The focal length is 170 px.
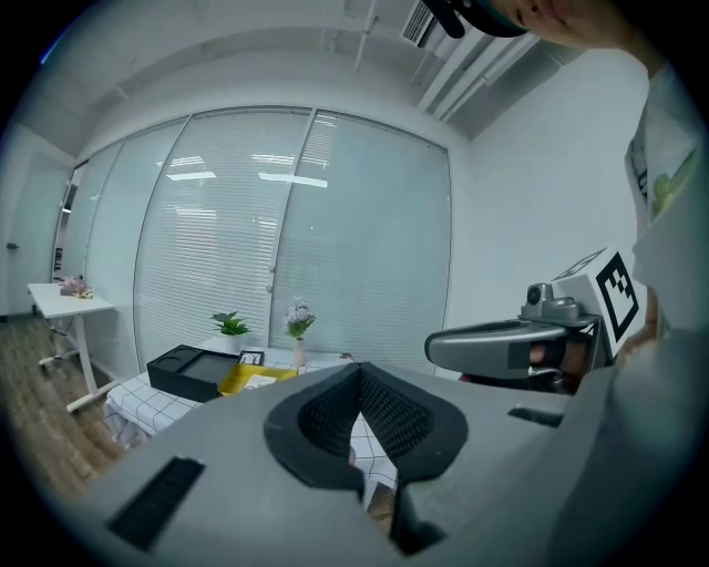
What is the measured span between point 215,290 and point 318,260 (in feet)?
2.027

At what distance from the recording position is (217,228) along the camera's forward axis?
0.779 meters

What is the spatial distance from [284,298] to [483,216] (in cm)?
150.0

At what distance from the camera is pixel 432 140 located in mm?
1043

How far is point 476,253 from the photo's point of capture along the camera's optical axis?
1092 millimetres

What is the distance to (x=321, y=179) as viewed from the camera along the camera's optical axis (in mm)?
905

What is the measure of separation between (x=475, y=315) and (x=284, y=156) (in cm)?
166.0

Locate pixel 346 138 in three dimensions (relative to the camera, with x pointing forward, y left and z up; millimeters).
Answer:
(935, 68, 983)

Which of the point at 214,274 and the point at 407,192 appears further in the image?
the point at 407,192

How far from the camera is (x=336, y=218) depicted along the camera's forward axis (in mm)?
922

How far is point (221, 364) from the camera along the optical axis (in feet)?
1.538

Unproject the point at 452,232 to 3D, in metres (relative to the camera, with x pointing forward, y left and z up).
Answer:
(1.061, -0.681, 0.359)

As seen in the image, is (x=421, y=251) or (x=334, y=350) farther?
(x=421, y=251)

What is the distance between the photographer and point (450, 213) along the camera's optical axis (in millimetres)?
1076

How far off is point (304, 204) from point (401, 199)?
0.610 metres

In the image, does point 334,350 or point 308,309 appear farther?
point 334,350

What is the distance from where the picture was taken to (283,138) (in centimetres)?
85.4

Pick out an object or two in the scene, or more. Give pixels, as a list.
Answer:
- black container [189, 369]
